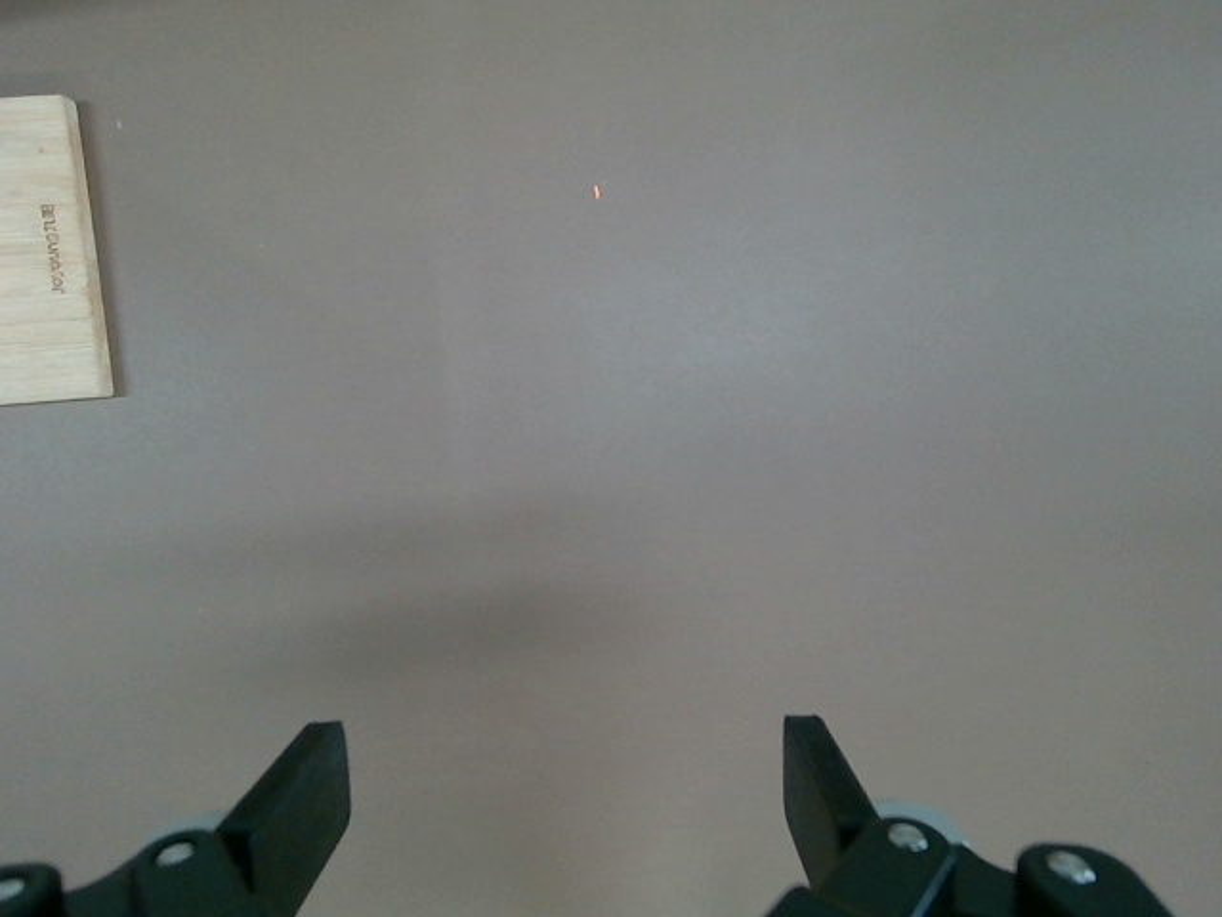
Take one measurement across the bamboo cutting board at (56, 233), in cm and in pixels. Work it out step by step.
True span ~ 24.4 cm
Opposite edges: (56, 96), (56, 400)
Span in pixels = 400 - 96 = 304 px
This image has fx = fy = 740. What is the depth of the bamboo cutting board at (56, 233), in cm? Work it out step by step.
Depth = focal length * true span / span in pixels = 740 * 24.4 / 304 = 59.4 cm
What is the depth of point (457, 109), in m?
0.604
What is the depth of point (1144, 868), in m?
0.662
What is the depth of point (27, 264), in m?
0.599
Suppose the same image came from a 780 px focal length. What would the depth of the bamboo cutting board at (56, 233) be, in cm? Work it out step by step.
Depth = focal length * true span / span in pixels = 780 * 24.4 / 304 = 62.6 cm
